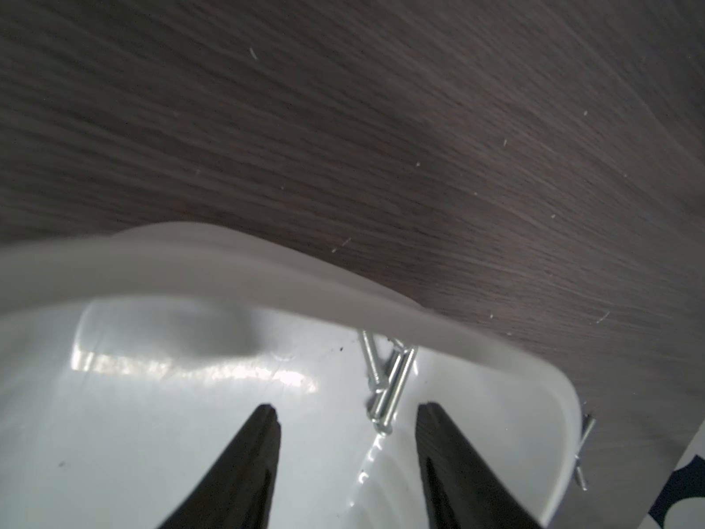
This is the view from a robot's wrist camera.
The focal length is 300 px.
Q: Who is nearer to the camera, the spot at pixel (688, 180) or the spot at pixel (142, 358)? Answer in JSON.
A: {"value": "spot at pixel (142, 358)"}
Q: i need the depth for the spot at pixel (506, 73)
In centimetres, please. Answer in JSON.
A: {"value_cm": 11.5}
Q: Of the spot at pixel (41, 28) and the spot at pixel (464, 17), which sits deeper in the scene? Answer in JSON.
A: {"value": "spot at pixel (464, 17)"}
